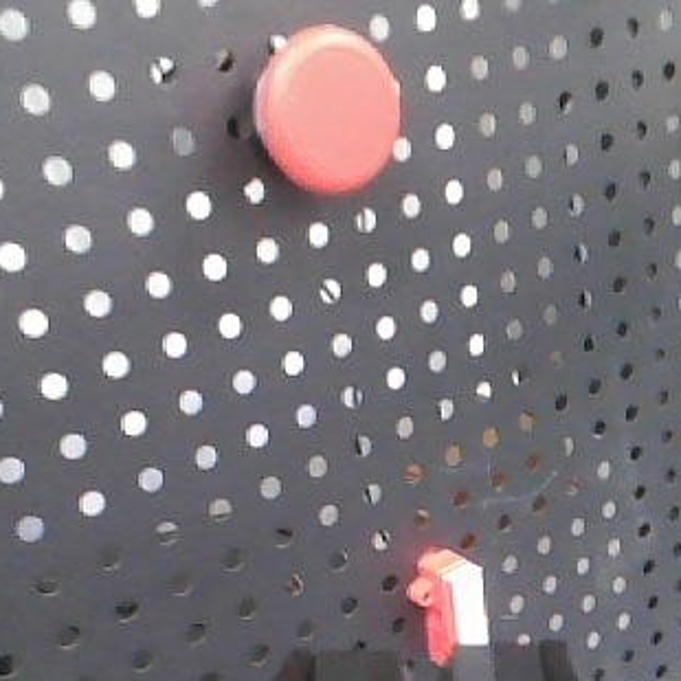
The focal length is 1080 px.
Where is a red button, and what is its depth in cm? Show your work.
Pixel: (326, 106)
Endpoints: (273, 53), (385, 165)
Apparent span = √((385 − 273)² + (165 − 53)²) = 158 px
Physical span ≈ 3.7 cm
Depth = focal length × physical span / apparent span = 1080 × 3.7 / 158 = 25.3 cm
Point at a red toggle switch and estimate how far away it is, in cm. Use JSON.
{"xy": [449, 600], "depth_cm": 32.9}
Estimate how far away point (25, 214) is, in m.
0.249
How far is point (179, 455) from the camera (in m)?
0.283
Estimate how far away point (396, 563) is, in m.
0.333
